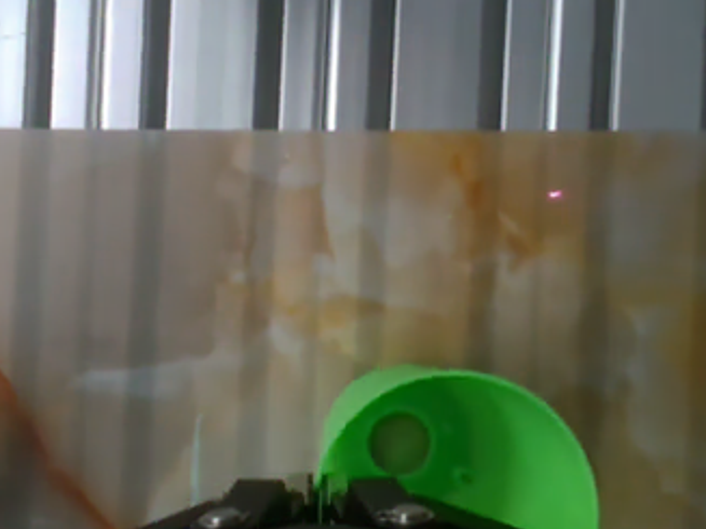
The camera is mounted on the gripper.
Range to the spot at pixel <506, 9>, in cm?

approximately 34.4 centimetres

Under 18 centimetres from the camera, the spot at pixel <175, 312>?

no

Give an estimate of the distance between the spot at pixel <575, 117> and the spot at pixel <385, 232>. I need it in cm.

approximately 7.9 centimetres

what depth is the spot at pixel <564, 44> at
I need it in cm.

approximately 34.6 centimetres

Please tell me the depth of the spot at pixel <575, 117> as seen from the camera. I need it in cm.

approximately 34.7 centimetres

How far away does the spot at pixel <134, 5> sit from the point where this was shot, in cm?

approximately 33.7 centimetres

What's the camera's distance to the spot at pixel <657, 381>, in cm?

approximately 35.1 centimetres

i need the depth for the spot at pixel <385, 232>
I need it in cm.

approximately 34.3 centimetres

